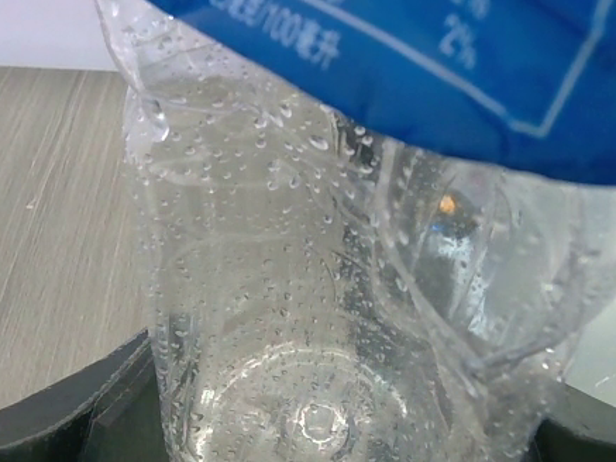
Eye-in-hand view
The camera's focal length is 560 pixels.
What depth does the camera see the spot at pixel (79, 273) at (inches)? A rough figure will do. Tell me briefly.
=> It's 19 in away.
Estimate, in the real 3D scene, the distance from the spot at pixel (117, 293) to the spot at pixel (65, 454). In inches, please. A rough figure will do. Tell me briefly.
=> About 16 in apart.
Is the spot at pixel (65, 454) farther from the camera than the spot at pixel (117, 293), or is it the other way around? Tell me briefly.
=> the spot at pixel (117, 293)
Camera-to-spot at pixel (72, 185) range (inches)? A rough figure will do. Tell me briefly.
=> It's roughly 22 in from the lens.
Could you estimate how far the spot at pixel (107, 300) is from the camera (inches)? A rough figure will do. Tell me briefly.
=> I'd say 18 in.
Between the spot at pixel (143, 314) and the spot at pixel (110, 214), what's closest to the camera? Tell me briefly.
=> The spot at pixel (143, 314), I think.
